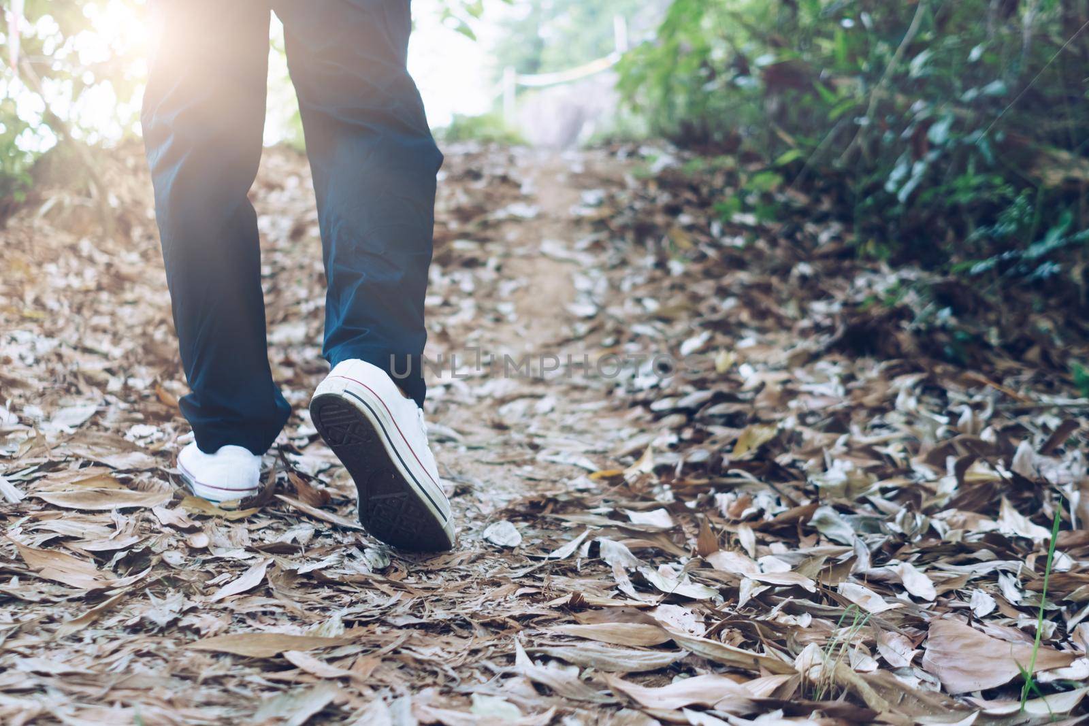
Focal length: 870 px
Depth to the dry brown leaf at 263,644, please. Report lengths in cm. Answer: Around 87.9 centimetres
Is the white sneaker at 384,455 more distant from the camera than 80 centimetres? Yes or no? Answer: Yes
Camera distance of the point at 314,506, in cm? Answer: Around 126.9 centimetres
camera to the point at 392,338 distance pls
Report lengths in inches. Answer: Around 42.5 inches
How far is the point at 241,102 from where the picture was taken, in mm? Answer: Around 1116 millimetres
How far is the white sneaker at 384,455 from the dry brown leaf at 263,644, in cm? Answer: Around 26.0 centimetres
